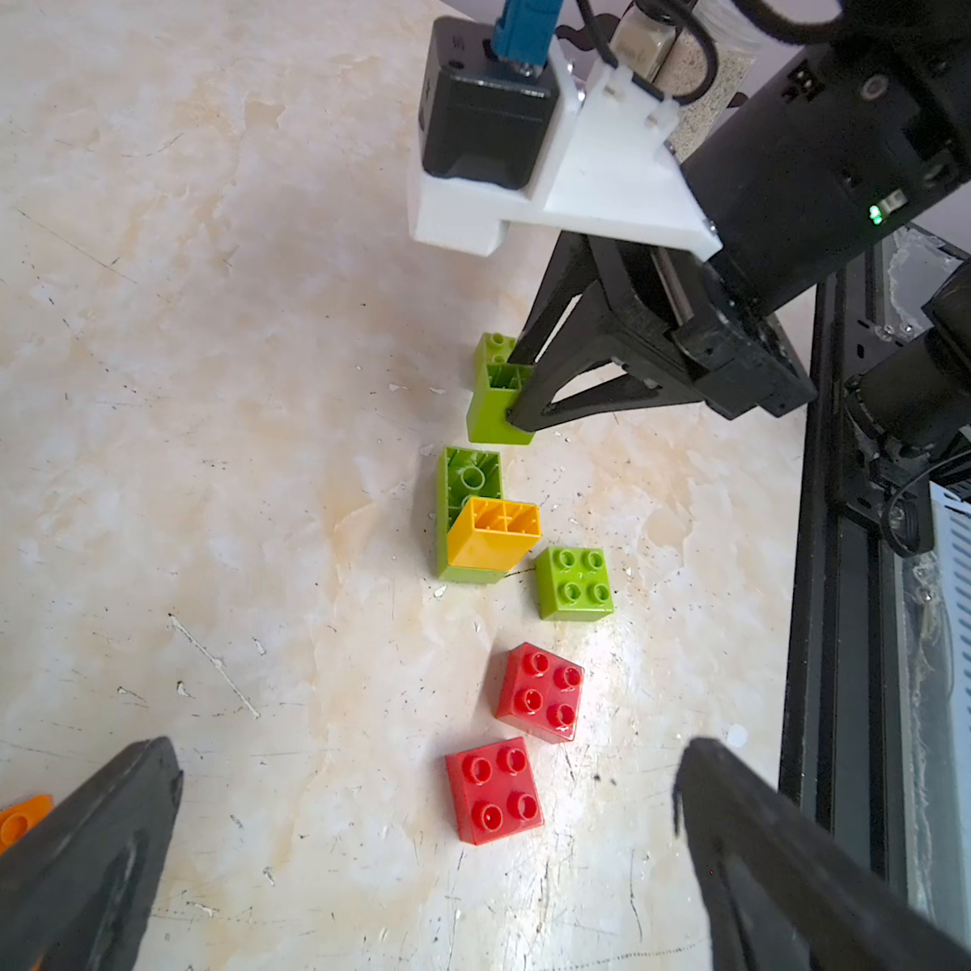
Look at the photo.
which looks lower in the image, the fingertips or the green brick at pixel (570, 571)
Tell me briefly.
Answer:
The fingertips are lower in the image.
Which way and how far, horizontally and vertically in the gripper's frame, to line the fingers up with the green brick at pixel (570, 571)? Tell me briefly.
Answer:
It's 8cm right and 8cm down in the gripper's frame.
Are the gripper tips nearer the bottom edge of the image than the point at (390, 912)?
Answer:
No.
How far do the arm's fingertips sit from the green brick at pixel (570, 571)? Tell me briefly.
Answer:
I estimate 20cm.
